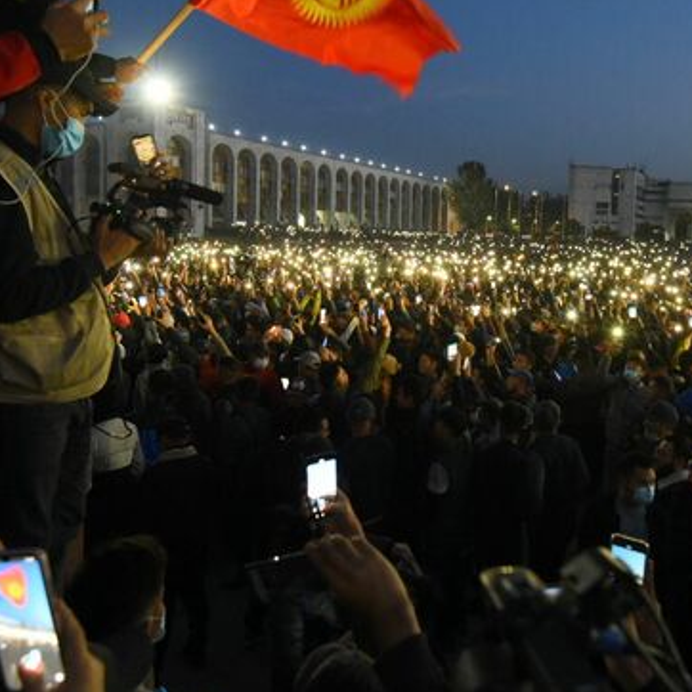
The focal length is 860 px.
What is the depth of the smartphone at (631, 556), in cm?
397.3
